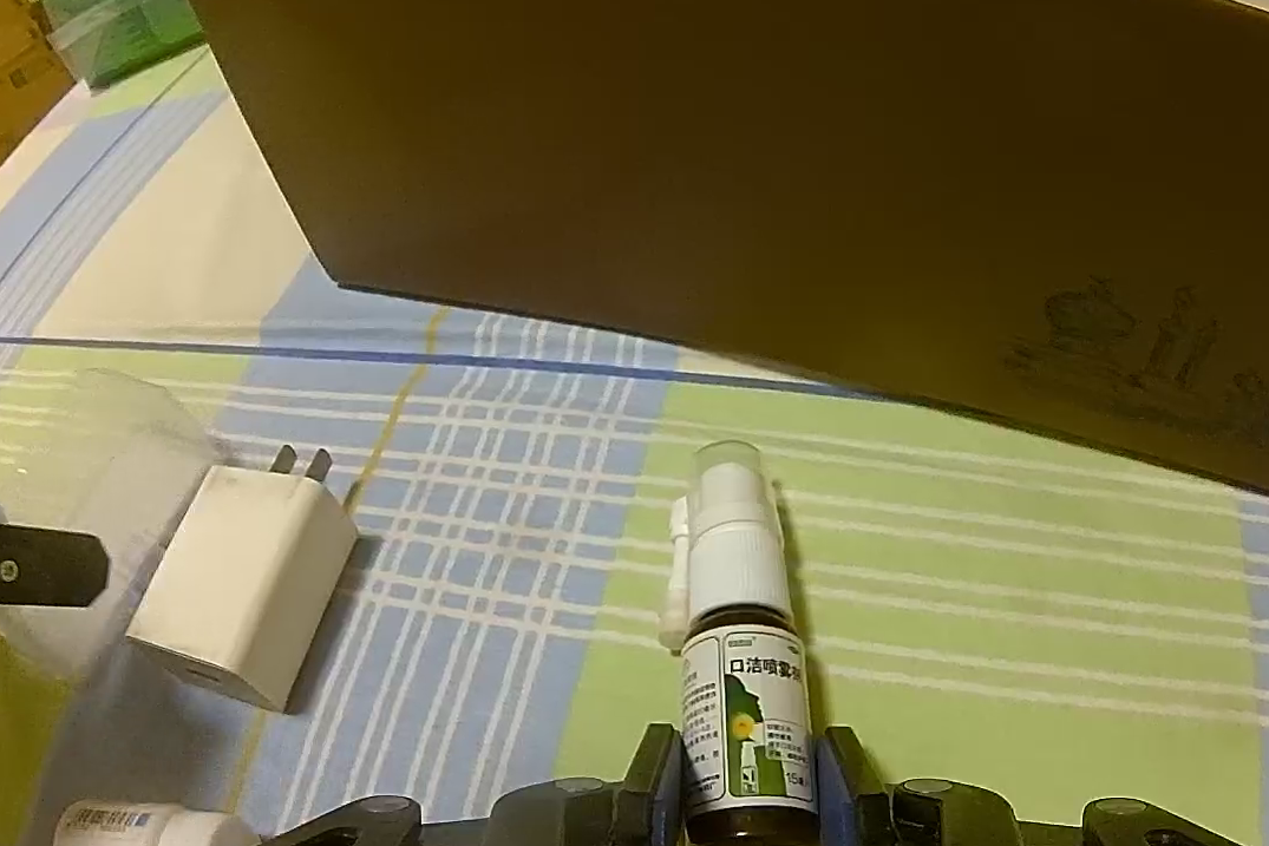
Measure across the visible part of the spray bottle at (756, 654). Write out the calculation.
Real span ≈ 2.1 cm
Edges: (683, 664), (803, 648)
Span in pixels = √((803 − 683)² + (664 − 648)²) = 121 px
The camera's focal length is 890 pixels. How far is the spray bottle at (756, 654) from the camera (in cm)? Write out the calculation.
Depth = focal length × real span ÷ span in pixels = 890 × 2.1 ÷ 121 = 15.4 cm
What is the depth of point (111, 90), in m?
0.390
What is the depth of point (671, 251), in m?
0.198
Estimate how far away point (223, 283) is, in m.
0.270
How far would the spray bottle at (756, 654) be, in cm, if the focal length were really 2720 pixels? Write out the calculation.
Depth = focal length × real span ÷ span in pixels = 2720 × 2.1 ÷ 121 = 47.2 cm
